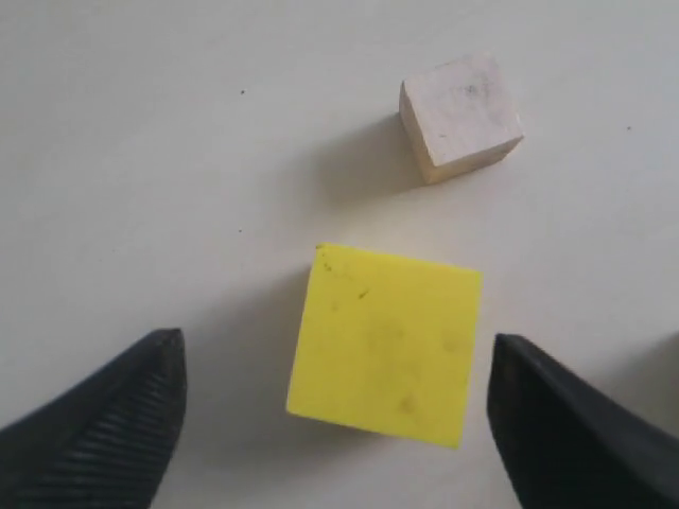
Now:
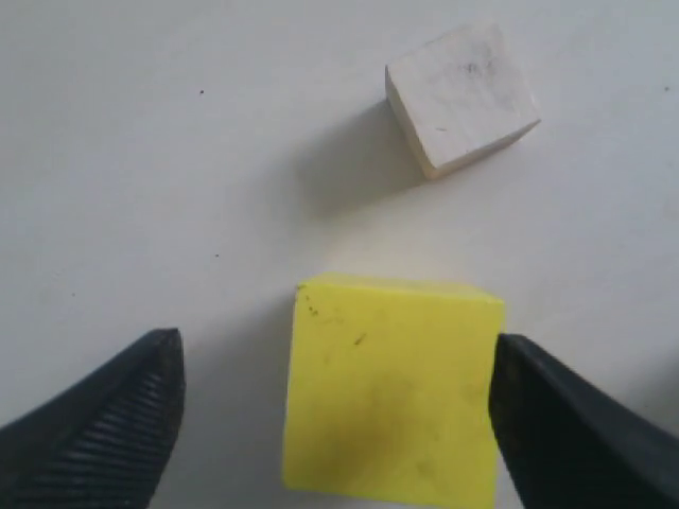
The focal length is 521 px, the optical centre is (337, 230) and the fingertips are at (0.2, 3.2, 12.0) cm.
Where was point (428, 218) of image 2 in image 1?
[424, 216]
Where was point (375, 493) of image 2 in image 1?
[364, 423]
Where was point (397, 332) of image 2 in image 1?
[394, 290]
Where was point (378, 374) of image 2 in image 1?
[376, 323]
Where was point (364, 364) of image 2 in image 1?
[365, 314]
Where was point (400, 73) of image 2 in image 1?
[414, 88]
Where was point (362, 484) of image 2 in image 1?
[354, 413]
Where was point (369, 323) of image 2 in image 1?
[373, 282]
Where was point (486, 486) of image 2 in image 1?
[457, 422]
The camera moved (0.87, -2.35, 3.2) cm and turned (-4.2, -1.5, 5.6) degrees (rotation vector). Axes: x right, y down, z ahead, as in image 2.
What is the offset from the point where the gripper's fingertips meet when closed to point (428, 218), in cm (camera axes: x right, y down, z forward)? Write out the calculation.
Match in image 1: (424, 216)
Lens distortion: small
Without the rotation = (424, 216) rotated by (4.2, 1.5, -5.6) degrees = (435, 168)
Parallax in y = 168 − 218 = -50 px
Pixels from centre = 168 − 230 = -62 px
Depth = (focal length × move down − pixels from centre × move ahead) ÷ parallax = (521 × (-2.35) − (-62) × 3.2) ÷ (-50) = (-1224.35 − (-198.4)) ÷ (-50) = -1025.95 ÷ (-50) = 20.5 cm
Right of the camera = (x − centre x) × depth ÷ focal length = (428 − 337) × 20.5 ÷ 521 = 3.6 cm
Down from the camera = (y − centre y) × depth ÷ focal length = (218 − 230) × 20.5 ÷ 521 = -0.5 cm
Offset = (right, down, depth) − fingertips = (3.6, -0.5, 20.5) − (0.2, 3.2, 12.0) = (3.4, -3.7, 8.5) cm
Would the fingertips close on that exact spot? no
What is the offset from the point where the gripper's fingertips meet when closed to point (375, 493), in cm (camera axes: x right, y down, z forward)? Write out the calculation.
Match in image 1: (364, 423)
Lens distortion: small
Without the rotation = (364, 423) rotated by (4.2, 1.5, -5.6) degrees = (393, 377)
Parallax in y = 377 − 493 = -116 px
Pixels from centre = 377 − 230 = 147 px
Depth = (focal length × move down − pixels from centre × move ahead) ÷ parallax = (521 × (-2.35) − 147 × 3.2) ÷ (-116) = (-1224.35 − 470.4) ÷ (-116) = -1694.75 ÷ (-116) = 14.6 cm
Right of the camera = (x − centre x) × depth ÷ focal length = (375 − 337) × 14.6 ÷ 521 = 1.1 cm
Down from the camera = (y − centre y) × depth ÷ focal length = (493 − 230) × 14.6 ÷ 521 = 7.4 cm
Offset = (right, down, depth) − fingertips = (1.1, 7.4, 14.6) − (0.2, 3.2, 12.0) = (0.9, 4.2, 2.6) cm
Would the fingertips close on that exact spot? no
